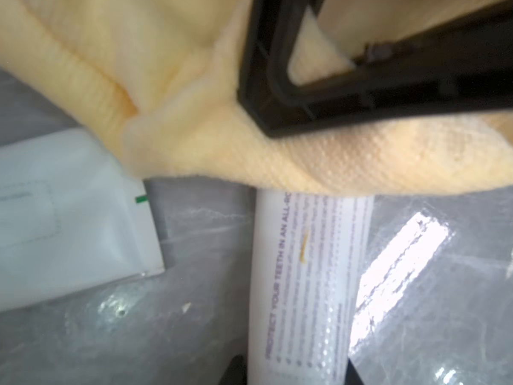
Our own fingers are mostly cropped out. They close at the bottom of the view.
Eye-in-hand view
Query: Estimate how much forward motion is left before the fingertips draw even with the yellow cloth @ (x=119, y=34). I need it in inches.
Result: 1.1 inches
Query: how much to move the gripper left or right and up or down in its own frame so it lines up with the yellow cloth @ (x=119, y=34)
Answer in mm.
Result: left 48 millimetres and up 92 millimetres
